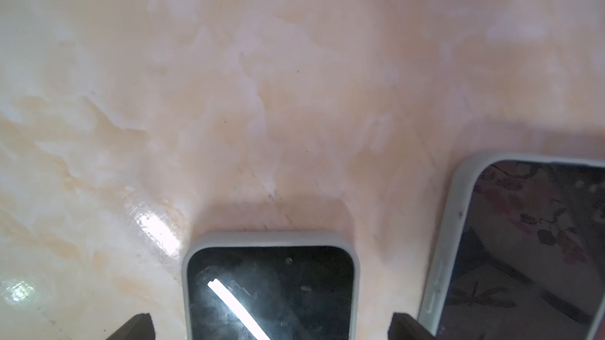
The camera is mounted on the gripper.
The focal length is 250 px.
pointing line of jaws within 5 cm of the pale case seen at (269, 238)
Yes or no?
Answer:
Yes.
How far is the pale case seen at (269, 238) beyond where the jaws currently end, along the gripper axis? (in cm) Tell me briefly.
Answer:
Looks like 2.5 cm.
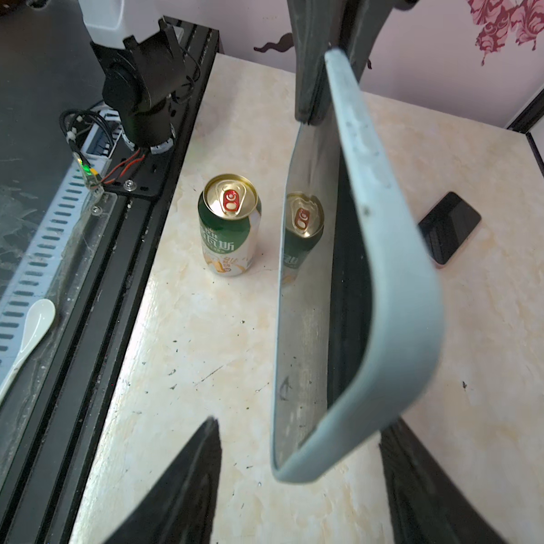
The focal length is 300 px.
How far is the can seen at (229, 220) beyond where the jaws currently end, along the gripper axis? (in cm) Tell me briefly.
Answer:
Looks like 21.9 cm.
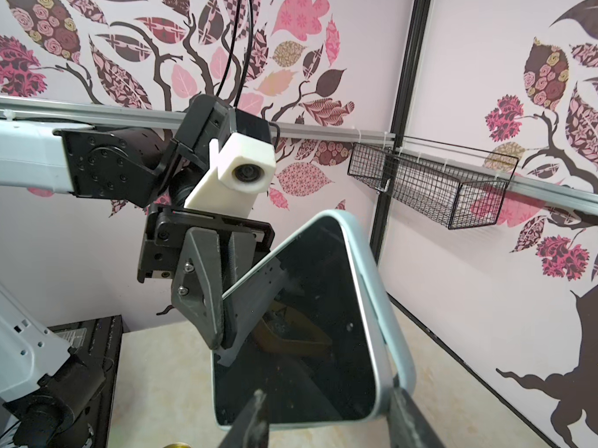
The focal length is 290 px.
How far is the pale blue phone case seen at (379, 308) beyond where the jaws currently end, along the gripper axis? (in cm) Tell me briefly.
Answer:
Looks like 1.8 cm.
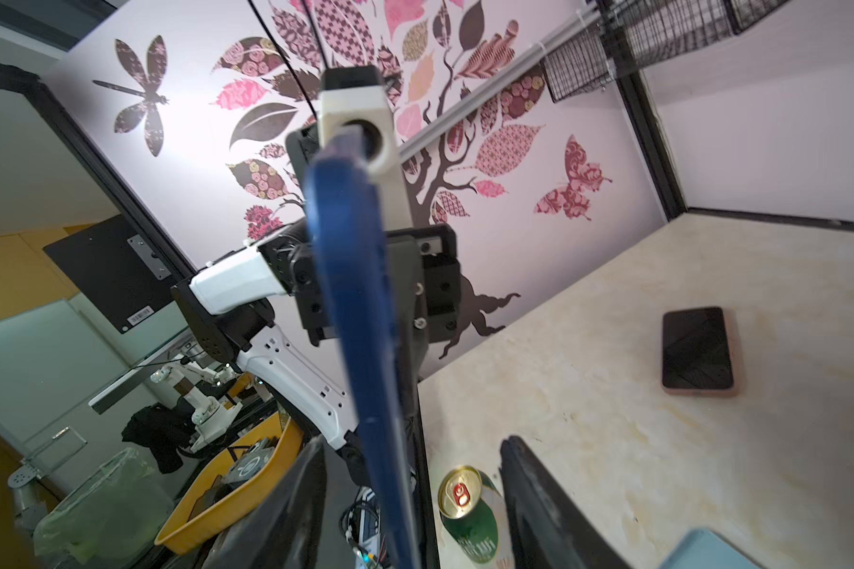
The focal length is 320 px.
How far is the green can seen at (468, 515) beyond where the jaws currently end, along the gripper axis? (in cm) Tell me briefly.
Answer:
Looks like 12.4 cm.
